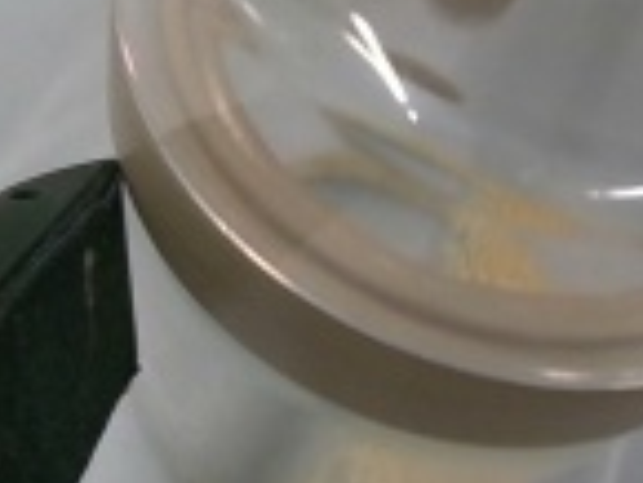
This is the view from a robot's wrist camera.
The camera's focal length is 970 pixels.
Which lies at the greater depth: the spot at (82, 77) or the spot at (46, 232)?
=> The spot at (82, 77), by depth.
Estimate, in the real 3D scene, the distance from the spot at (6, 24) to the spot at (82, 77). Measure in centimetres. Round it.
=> Looks like 2 cm.
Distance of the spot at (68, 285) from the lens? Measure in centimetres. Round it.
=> About 9 cm.
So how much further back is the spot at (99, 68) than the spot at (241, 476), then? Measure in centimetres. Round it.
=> It's 3 cm farther away.
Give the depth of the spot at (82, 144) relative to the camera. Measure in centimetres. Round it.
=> The spot at (82, 144) sits about 19 cm away.
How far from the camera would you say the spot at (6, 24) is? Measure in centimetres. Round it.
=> The depth is 20 cm.
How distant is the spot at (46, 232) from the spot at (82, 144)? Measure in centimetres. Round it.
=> About 11 cm, straight-line.
